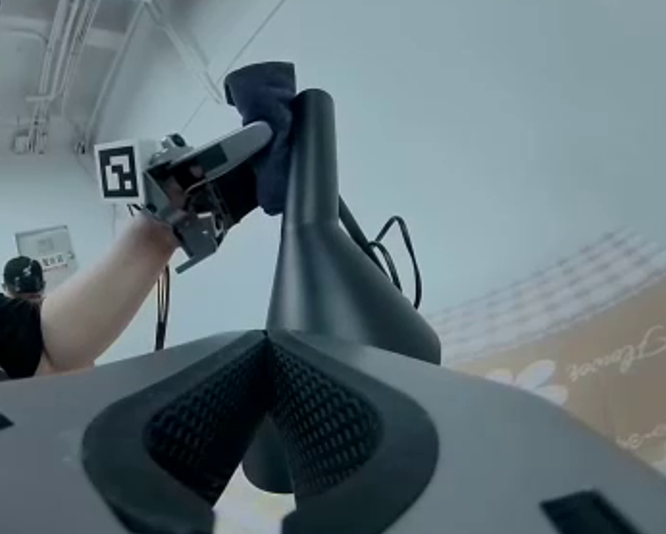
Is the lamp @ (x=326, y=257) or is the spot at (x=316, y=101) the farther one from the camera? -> The spot at (x=316, y=101).
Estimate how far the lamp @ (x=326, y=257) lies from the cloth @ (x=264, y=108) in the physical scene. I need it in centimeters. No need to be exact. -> ~15 cm.
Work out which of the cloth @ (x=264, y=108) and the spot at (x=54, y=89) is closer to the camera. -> The cloth @ (x=264, y=108).
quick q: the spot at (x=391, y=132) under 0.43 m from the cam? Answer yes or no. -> No.
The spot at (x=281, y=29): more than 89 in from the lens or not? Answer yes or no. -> No.
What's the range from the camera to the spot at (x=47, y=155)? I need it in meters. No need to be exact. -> ~1.84 m.
